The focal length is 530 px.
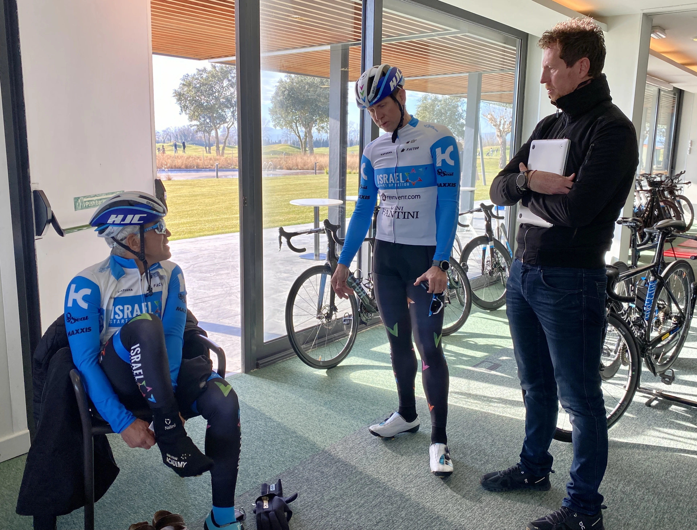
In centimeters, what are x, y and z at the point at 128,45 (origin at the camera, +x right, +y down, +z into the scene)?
(-101, -101, 244)

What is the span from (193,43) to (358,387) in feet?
14.8

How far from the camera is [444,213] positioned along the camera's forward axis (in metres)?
2.08

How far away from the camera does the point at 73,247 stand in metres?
2.33

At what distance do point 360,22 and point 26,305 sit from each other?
9.56ft

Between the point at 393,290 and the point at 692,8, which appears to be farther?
the point at 692,8

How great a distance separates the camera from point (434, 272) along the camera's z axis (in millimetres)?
2047

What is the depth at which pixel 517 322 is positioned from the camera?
6.25ft

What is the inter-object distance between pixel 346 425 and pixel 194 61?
459 centimetres

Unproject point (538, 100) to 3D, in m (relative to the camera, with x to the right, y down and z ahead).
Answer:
(2.04, -1.78, 5.70)

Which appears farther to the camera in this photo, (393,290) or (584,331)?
(393,290)

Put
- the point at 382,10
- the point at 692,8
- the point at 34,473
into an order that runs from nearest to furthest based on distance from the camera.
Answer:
the point at 34,473
the point at 382,10
the point at 692,8

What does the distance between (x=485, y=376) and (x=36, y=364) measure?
2.51m

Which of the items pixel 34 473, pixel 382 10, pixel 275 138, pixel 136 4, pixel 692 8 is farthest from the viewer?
pixel 692 8

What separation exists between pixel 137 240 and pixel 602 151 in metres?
1.41

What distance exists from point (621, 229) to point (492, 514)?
4246 millimetres

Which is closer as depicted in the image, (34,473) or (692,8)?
(34,473)

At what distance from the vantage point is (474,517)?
193 centimetres

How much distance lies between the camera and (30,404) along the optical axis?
228 centimetres

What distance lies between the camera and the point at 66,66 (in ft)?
7.14

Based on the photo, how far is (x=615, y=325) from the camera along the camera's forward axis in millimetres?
2500

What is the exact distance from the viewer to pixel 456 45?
16.1ft

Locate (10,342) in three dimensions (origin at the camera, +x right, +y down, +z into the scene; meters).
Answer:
(-1.40, 0.32, 2.19)
